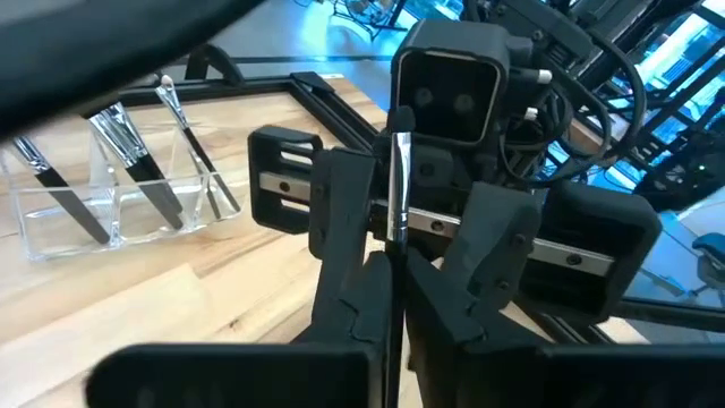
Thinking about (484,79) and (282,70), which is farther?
(282,70)

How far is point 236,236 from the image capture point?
1.257ft

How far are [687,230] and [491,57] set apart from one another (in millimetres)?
3902

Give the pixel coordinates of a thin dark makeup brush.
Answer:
(399, 187)

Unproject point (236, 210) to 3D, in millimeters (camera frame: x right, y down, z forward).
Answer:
(-141, 3, 403)

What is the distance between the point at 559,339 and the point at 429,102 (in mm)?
452

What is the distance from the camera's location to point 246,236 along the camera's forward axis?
0.388 meters

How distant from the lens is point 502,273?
0.150 m

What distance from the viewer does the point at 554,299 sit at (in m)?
0.172

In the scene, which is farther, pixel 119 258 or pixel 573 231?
pixel 119 258

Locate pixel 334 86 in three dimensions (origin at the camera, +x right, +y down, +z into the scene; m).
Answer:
(-0.059, -0.237, 0.720)

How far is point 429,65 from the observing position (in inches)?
6.41

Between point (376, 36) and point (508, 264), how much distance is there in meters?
4.108

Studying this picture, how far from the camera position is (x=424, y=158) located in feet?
0.550

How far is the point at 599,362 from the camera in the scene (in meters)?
0.036

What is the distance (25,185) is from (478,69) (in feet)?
1.273

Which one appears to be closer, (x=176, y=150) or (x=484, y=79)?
(x=484, y=79)

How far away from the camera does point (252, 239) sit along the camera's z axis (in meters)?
0.389
